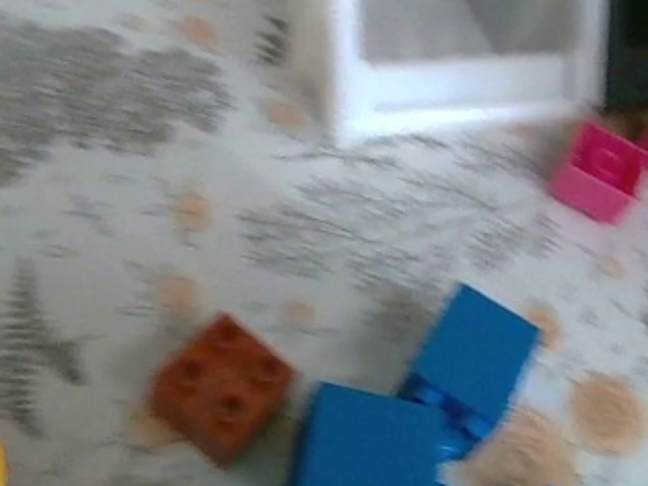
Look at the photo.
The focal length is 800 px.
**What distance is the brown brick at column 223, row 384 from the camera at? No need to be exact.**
~235 mm.

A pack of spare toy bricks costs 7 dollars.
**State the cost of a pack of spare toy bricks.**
A pack of spare toy bricks costs 7 dollars.

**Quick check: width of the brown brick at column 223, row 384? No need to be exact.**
~34 mm.

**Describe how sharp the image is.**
Blurry and soft

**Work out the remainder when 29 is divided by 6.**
The remainder is 5, because 6 times 4 is 24 and 29 minus 24 is 5.

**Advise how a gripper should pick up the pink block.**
Close the jaws gently on two opposite side walls and lift it straight up.

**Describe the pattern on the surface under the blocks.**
It is a pale surface printed with grey, plant-like shapes and peach-coloured spots.

